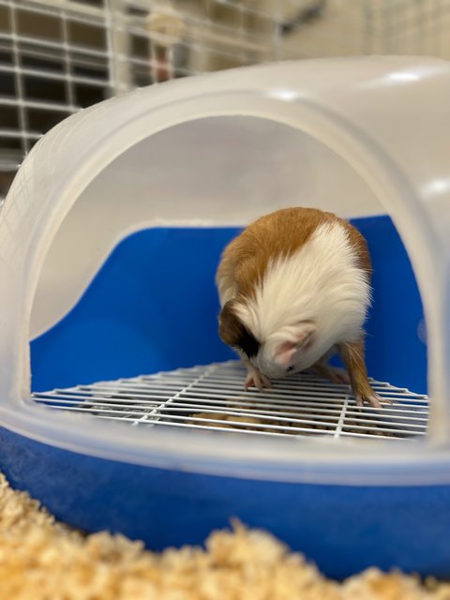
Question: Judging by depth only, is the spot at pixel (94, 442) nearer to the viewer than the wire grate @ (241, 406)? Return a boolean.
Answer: true

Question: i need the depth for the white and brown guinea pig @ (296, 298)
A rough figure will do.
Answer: ~54 cm

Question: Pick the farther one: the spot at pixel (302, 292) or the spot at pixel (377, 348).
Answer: the spot at pixel (377, 348)

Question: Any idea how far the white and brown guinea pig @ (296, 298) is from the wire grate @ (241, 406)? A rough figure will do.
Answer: ~8 cm

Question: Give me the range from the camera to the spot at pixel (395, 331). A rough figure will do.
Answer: ~61 cm

